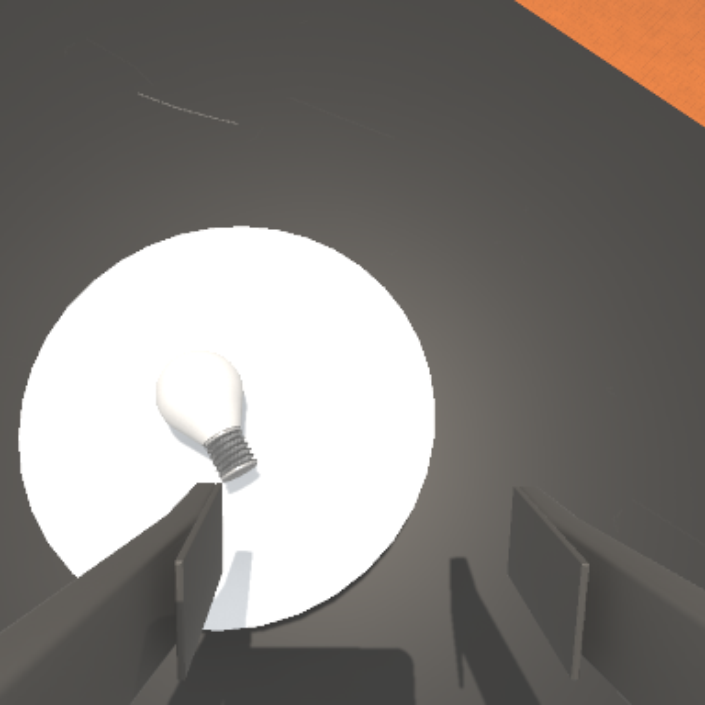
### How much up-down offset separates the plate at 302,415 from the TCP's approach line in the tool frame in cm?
0.3 up

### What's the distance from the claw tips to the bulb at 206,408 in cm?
7.8

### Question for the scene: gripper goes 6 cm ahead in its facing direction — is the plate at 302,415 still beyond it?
Yes

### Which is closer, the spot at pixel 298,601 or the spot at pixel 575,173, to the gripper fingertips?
spot at pixel 298,601

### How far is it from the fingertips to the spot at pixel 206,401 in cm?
7.9

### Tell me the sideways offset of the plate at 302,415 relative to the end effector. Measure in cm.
1.8 to the left

